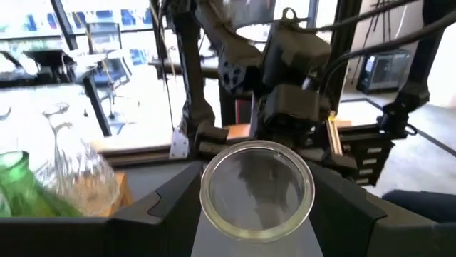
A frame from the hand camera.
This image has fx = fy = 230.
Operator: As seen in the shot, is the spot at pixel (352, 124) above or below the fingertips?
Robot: Above.
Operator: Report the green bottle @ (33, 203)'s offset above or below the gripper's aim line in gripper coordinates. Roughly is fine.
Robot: 8 cm down.
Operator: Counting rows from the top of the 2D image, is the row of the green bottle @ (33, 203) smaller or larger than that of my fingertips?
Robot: Larger.
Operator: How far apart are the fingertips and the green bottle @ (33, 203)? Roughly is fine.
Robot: About 23 cm.
